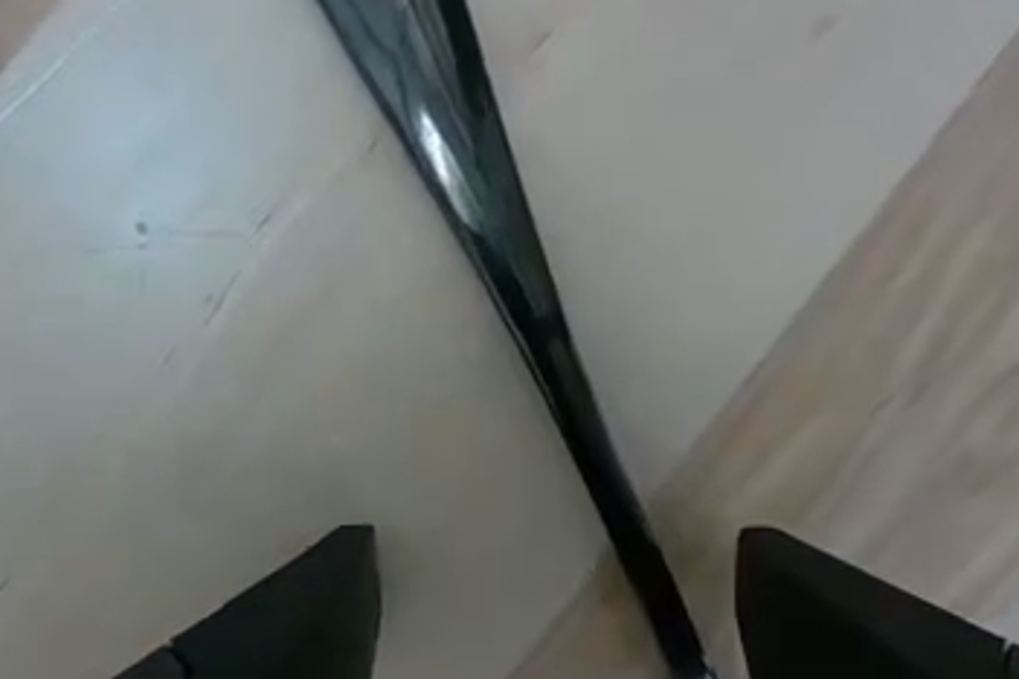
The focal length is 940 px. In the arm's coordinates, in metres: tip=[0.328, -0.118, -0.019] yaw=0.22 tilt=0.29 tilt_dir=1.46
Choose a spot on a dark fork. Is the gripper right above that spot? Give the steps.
Dark fork: at (486, 195)
Going straight down, the gripper lands at: (552, 570)
Error right in the picture ≈ -0.009 m
Error up in the picture ≈ 0.041 m
Picture right, in the arm's axes = (cos(yaw), sin(yaw)) = (cos(0.22), sin(0.22)) = (0.976, 0.218)
Picture up, in the arm's axes = (-sin(yaw), cos(yaw)) = (-0.218, 0.976)
Move = error right * picture right + error up * picture up = -0.009 * (0.976, 0.218) + 0.041 * (-0.218, 0.976) = (-0.018, 0.038) m
Target = tip + move = (0.328, -0.118) + (-0.018, 0.038) = (0.310, -0.080) m
Distance to move = sqrt((-0.018)^2 + 0.038^2) = 0.042 m
Lined up (within 0.02 m)? 0.042 >= 0.02, so no
